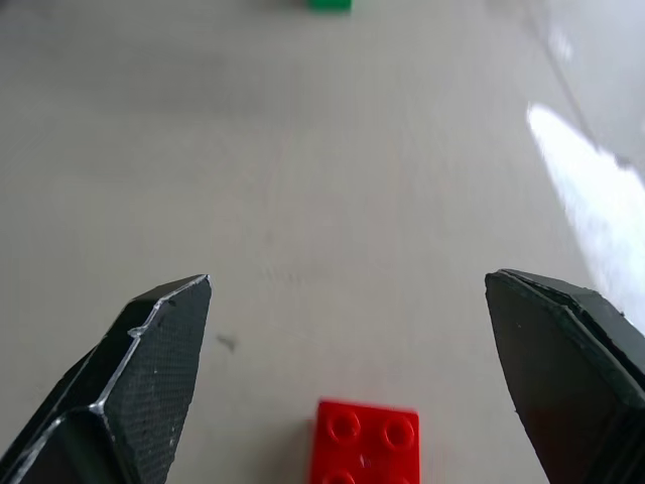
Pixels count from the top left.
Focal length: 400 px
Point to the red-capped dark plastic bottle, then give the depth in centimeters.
I can't find the red-capped dark plastic bottle in this picture.
Which is closer: the surface at [385, 244], the surface at [544, 96]? Reply in plain English.
Should be the surface at [385, 244].
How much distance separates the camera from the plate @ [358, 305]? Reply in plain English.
I don't see the plate anywhere in the frame.
Which is nearer to the camera, would you say: the red cube @ [364, 443] or the surface at [298, 190]? Reply in plain English.
The red cube @ [364, 443] is nearer the lens.
